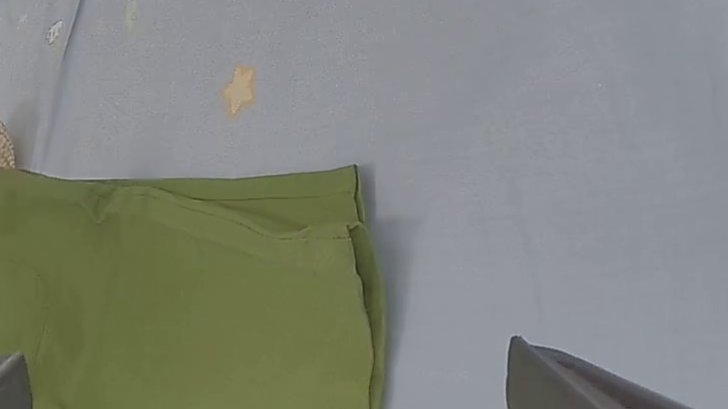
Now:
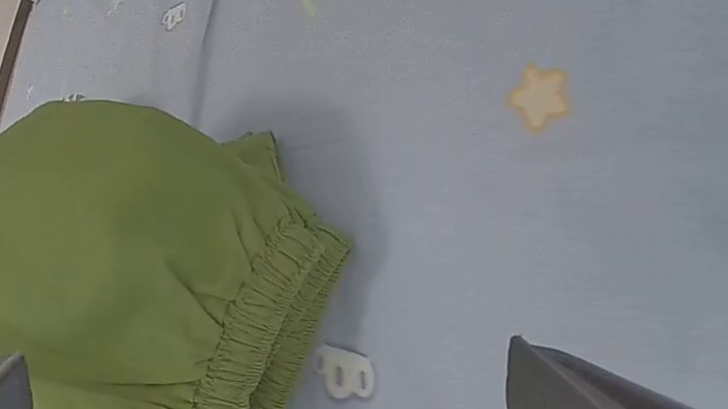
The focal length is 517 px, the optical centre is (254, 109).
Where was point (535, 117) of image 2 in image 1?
[236, 105]
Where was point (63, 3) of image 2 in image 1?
out of view
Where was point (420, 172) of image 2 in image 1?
[170, 152]
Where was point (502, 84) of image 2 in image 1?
[221, 80]
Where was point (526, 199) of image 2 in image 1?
[223, 169]
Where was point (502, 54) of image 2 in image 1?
[225, 56]
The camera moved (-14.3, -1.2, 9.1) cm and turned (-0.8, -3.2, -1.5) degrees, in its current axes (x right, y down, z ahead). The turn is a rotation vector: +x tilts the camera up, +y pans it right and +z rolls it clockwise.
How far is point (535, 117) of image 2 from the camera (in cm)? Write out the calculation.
Match in image 1: (236, 105)
Lens distortion: too large to triangulate
Depth by eye ≈ 25.6 cm
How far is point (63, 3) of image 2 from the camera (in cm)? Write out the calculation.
Match in image 1: out of view, so can't triangulate
Depth by eye ≈ 107.5 cm
